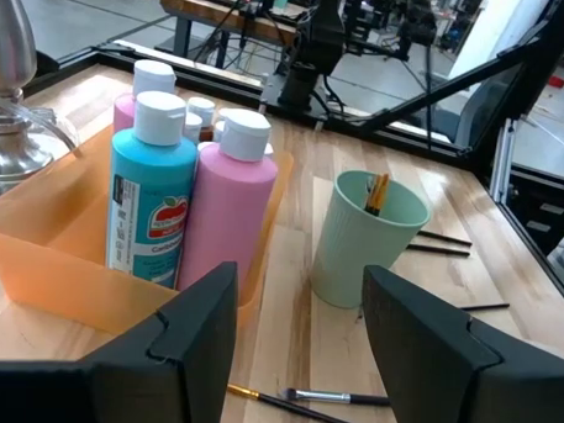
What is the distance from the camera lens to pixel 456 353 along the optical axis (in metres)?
0.064

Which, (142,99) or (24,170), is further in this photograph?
(24,170)

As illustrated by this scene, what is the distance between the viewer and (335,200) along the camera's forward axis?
326mm

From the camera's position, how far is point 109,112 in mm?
562

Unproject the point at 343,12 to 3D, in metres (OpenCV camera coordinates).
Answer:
(0.099, -0.322, 0.657)

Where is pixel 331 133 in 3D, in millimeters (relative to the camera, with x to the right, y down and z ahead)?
(89, -142, 740)

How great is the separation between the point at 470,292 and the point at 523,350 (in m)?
0.423

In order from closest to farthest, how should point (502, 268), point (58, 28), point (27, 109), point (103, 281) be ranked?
point (103, 281)
point (27, 109)
point (502, 268)
point (58, 28)

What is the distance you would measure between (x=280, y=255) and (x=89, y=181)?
198 millimetres

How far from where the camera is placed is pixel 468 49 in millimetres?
3462

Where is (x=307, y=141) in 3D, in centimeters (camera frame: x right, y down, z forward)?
(4.3, -11.8, 67.9)

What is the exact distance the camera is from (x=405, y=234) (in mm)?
306

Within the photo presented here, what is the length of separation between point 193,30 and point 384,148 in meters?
1.533

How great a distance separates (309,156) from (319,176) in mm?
66

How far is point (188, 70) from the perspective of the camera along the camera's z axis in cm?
76.6

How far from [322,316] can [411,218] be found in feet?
0.374

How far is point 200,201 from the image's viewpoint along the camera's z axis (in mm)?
241

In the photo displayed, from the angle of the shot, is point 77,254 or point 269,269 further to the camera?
point 269,269

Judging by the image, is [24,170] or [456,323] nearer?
[456,323]

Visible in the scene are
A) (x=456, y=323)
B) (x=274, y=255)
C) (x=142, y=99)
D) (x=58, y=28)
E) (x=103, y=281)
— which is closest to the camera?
(x=456, y=323)

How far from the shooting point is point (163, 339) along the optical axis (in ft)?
0.212

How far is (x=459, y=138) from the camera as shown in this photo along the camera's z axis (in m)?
0.828

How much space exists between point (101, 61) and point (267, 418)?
2.261 feet
